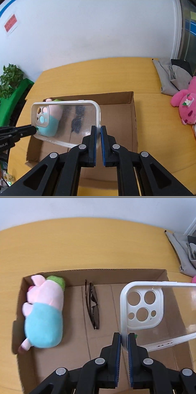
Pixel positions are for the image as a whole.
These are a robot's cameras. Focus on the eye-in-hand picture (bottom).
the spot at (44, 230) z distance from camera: 20.4 inches
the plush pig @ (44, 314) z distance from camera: 10.1 inches
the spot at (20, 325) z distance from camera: 10.4 inches
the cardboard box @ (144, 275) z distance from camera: 14.8 inches
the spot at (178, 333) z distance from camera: 5.8 inches
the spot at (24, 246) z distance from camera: 18.2 inches
